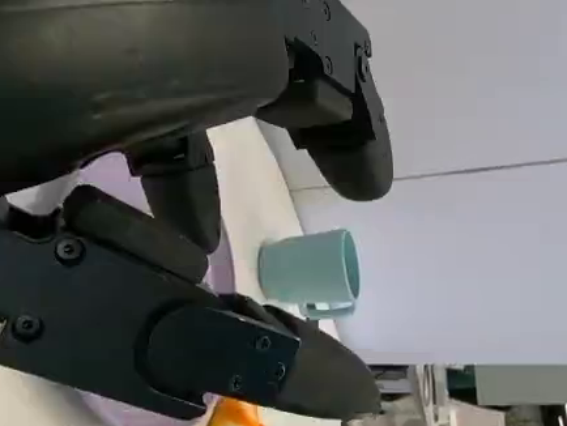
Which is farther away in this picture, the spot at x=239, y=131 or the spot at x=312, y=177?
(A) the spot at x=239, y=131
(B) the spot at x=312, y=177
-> B
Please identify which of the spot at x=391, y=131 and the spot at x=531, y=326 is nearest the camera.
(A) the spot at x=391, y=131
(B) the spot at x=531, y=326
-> A
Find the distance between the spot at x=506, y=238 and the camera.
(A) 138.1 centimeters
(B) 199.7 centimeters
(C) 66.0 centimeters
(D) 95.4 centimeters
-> C
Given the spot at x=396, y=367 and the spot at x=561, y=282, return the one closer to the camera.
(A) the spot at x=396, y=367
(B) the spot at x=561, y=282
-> B
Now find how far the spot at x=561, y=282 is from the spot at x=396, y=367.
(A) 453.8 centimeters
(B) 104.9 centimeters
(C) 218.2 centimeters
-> B
